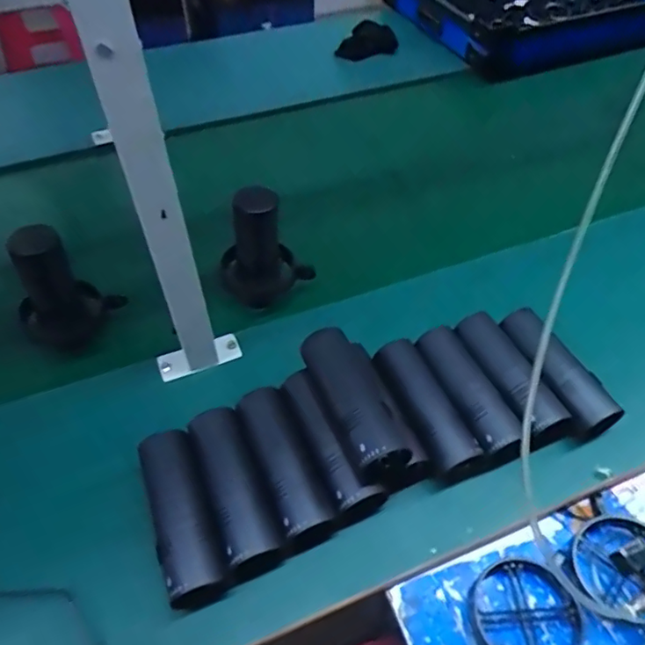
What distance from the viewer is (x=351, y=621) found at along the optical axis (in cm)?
62.2

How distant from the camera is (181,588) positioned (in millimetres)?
478

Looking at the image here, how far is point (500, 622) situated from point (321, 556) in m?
0.177

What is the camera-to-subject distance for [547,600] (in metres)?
0.536

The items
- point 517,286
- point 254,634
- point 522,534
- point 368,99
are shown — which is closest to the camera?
point 254,634

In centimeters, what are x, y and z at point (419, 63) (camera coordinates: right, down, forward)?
(21.9, -58.4, 125.6)

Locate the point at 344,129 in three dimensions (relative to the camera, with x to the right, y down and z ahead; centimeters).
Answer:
(4.3, -38.9, 112.2)

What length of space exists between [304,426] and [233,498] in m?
0.103

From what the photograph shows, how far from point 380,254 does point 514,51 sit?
0.564m

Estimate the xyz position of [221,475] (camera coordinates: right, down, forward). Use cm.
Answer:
(-10.1, 15.3, 55.5)

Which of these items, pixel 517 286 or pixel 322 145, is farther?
pixel 322 145

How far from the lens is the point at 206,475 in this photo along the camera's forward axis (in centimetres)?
55.4

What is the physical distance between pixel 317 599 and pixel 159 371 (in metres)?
0.317

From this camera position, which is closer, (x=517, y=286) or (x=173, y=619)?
(x=173, y=619)

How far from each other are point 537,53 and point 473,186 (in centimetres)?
41.9

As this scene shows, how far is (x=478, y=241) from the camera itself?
1.109 m

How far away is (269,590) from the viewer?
0.530 m

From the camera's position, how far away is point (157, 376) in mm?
668

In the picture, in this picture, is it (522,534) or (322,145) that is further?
(322,145)

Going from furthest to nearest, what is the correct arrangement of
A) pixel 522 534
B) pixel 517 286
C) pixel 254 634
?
pixel 517 286 > pixel 522 534 > pixel 254 634

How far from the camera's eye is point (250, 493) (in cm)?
54.3

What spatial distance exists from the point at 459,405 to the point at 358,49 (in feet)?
3.062

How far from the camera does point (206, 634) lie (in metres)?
0.503
